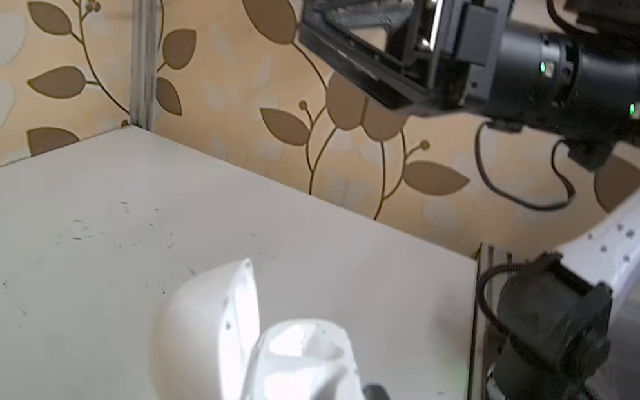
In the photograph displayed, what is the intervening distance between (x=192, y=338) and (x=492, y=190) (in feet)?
2.283

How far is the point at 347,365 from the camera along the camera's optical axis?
0.266 feet

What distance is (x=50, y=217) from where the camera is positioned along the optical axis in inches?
21.92

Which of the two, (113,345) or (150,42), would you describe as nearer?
(113,345)

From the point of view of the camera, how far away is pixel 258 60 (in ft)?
2.568

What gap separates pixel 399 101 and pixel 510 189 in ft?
1.640

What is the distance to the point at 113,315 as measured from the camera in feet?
1.463

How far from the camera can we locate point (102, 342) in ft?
1.372

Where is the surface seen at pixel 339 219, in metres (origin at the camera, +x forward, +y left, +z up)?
(0.702, -0.031, -0.028)

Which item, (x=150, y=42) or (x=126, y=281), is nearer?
(x=126, y=281)

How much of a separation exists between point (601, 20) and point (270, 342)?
0.278 meters

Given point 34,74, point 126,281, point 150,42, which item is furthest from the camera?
point 150,42

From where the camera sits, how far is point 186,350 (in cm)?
7.8

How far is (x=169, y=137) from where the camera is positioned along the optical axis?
36.04 inches

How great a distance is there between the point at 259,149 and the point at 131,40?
322mm

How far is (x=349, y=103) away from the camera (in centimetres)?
74.6

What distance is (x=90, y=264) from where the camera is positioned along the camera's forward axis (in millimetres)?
503

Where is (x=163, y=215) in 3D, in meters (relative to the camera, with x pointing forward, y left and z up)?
(0.611, 0.223, -0.019)

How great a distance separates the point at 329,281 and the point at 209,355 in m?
0.497

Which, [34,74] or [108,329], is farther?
[34,74]

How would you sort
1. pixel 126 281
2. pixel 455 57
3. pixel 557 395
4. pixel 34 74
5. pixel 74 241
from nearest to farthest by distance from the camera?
pixel 455 57 → pixel 557 395 → pixel 126 281 → pixel 74 241 → pixel 34 74

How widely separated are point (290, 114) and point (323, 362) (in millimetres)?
737

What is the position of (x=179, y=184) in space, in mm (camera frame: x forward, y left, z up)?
(694, 228, 25)
